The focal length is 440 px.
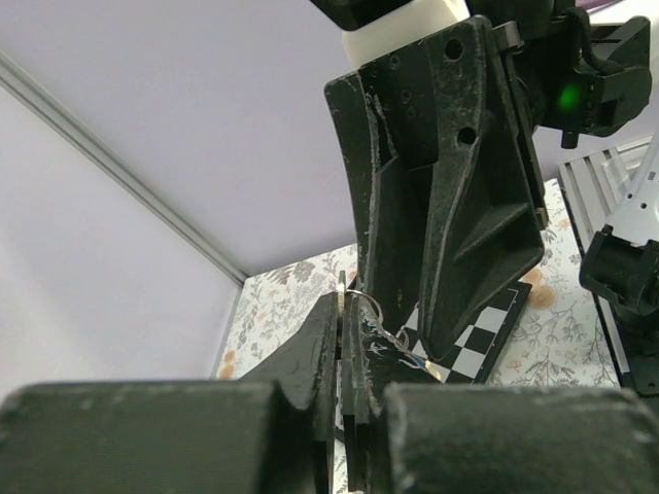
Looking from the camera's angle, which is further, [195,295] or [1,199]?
[195,295]

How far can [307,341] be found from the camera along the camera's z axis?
10.0cm

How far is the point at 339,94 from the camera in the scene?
0.642 feet

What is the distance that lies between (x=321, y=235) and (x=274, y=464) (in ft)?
3.01

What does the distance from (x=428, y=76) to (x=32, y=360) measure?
2.396 ft

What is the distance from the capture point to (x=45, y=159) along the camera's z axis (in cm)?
77.7

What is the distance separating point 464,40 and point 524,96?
0.248ft

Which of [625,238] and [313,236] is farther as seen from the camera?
[313,236]

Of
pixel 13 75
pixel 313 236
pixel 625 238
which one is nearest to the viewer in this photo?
pixel 625 238

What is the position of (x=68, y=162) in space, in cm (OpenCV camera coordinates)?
(-46.4, -15.2, 81.1)

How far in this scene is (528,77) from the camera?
239mm

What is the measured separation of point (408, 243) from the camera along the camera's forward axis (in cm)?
19.1

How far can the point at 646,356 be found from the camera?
478mm

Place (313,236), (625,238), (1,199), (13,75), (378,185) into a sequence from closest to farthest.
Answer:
1. (378,185)
2. (625,238)
3. (1,199)
4. (13,75)
5. (313,236)

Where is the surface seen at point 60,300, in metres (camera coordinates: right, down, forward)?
(-0.435, 0.086, 0.734)

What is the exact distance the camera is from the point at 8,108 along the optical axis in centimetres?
74.9

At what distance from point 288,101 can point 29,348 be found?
54.8 cm

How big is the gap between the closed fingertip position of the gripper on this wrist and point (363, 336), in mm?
46

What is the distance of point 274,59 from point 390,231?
0.58 metres

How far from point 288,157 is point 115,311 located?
0.41 m

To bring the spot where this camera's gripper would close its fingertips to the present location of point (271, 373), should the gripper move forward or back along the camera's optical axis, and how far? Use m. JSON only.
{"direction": "back", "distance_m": 0.067}

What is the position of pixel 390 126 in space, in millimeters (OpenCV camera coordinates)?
(28, -54, 198)

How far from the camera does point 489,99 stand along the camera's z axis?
0.17 meters

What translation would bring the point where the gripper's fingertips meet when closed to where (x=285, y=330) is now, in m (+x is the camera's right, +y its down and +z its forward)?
(-0.091, 0.145, 0.727)

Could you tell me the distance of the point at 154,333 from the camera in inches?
33.95

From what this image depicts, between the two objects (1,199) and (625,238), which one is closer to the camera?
(625,238)

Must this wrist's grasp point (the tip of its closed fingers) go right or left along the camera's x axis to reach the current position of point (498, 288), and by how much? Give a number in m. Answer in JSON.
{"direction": "right", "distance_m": 0.062}
